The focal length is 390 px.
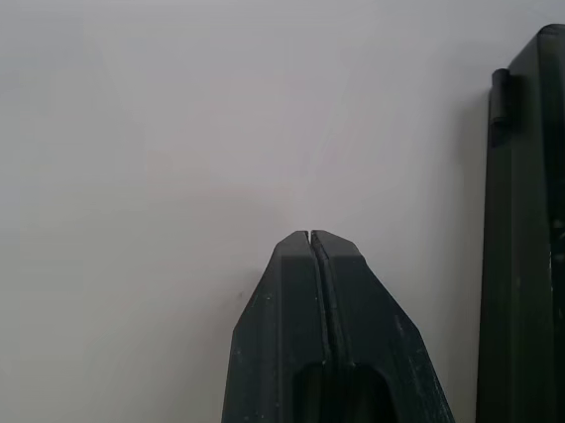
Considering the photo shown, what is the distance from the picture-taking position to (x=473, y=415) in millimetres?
92

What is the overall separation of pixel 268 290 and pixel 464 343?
0.196 feet

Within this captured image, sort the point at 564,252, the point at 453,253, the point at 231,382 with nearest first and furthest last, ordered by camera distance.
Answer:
the point at 231,382 → the point at 564,252 → the point at 453,253

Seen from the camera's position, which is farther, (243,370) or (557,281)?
(557,281)

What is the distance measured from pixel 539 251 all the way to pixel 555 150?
27mm

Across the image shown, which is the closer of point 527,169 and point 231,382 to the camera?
point 231,382

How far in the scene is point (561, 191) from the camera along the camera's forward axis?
89 millimetres

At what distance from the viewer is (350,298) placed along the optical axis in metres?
0.067

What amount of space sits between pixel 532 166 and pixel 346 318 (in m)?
0.070

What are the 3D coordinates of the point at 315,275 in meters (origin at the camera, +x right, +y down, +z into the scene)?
(0.006, 0.012, 0.071)

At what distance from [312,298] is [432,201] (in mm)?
65

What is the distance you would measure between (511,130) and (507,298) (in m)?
0.050

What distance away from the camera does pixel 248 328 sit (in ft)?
0.207

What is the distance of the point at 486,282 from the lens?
0.341 feet

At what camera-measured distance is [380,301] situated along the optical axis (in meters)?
0.066

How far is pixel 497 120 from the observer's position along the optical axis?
11.7 cm

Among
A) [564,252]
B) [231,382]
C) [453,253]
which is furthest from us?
[453,253]

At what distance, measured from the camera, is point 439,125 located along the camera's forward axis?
0.128 meters

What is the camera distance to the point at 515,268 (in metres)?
0.093

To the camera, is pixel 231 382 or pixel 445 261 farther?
pixel 445 261

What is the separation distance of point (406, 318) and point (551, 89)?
0.270 feet

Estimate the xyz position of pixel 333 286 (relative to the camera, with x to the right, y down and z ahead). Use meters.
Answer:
(0.009, 0.013, 0.069)

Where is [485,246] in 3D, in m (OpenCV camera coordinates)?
(0.056, 0.010, 0.110)
